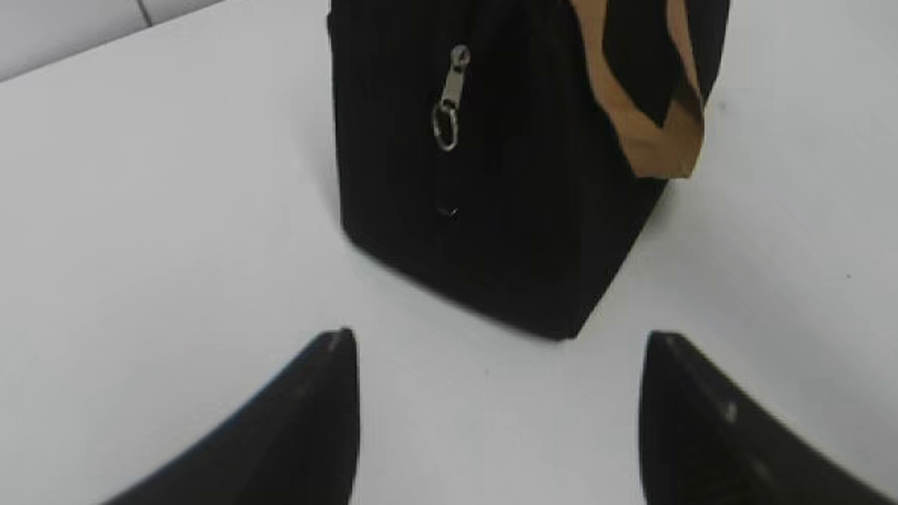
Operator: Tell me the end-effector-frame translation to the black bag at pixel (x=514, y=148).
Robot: right by 0.8 centimeters, down by 2.3 centimeters, forward by 20.4 centimeters
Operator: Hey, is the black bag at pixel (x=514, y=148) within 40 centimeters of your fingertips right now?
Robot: yes
